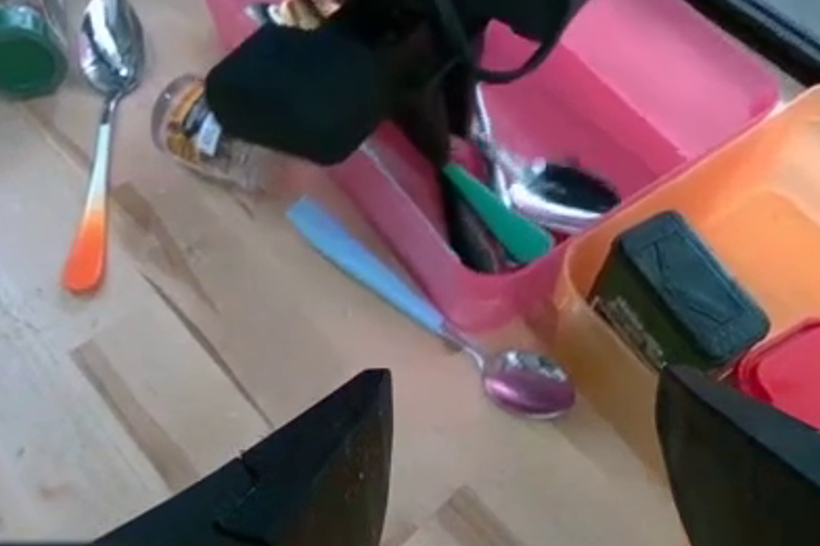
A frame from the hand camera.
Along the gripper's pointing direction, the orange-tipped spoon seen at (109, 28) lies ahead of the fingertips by 279 mm.
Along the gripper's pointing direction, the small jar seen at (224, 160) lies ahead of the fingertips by 218 mm.
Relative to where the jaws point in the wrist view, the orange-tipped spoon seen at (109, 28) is 59 mm up.
